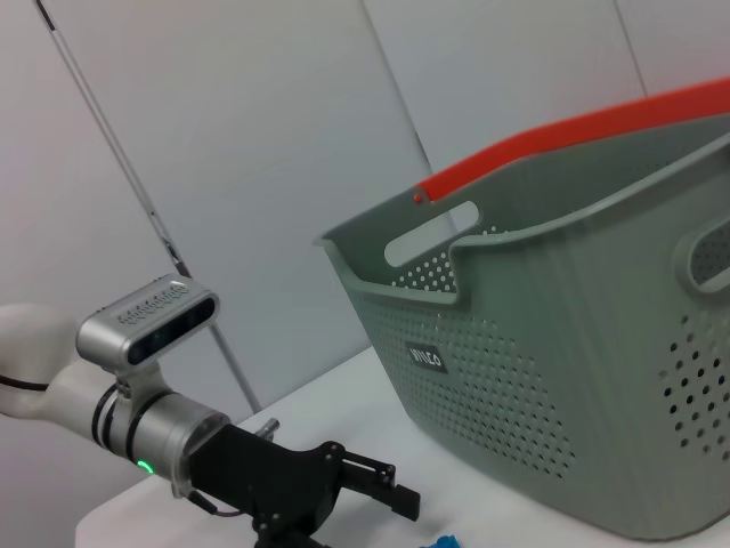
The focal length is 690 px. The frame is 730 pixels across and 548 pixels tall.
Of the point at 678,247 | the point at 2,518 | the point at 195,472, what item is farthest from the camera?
the point at 2,518

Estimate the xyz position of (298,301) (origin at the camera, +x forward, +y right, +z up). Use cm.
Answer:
(90.0, -9.7, -3.5)

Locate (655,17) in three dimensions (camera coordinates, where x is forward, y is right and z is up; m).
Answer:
(0.549, 0.223, 0.203)

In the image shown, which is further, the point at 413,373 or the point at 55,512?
the point at 55,512

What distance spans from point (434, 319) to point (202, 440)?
0.188m

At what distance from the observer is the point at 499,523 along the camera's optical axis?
465 millimetres

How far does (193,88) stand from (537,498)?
0.615 meters

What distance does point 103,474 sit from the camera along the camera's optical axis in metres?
0.845

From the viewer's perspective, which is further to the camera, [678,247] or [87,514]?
[87,514]

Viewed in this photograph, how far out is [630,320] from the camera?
0.334m

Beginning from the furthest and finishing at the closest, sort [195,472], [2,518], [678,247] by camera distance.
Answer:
[2,518] → [195,472] → [678,247]

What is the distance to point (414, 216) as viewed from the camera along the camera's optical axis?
2.222 ft

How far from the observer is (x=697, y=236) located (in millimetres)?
332

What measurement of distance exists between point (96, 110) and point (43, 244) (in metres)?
0.165

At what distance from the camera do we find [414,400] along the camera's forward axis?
1.912ft

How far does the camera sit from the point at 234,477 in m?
0.464

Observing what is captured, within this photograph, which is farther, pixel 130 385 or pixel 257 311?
pixel 257 311

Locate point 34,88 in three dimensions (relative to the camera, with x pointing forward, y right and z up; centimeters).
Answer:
(77.4, -37.4, 20.7)

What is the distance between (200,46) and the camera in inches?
32.46

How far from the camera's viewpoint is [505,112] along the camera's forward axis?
757mm

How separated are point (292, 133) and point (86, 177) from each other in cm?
24.9

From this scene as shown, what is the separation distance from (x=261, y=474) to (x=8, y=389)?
0.215m

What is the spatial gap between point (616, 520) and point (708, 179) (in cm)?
19.1
